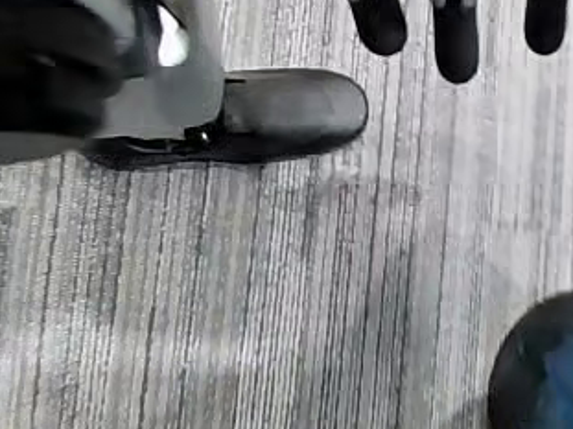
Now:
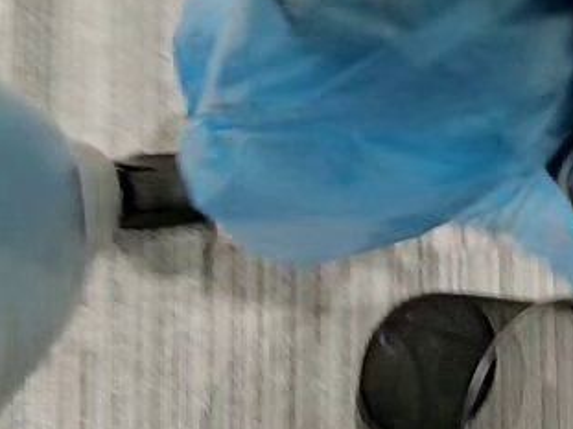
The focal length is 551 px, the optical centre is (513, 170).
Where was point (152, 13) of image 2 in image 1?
out of view
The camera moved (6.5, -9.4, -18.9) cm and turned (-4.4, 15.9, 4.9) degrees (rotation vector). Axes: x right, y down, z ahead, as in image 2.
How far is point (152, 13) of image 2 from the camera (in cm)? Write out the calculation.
In image 1: out of view, so can't triangulate
Depth by eye ~ 54.9 cm
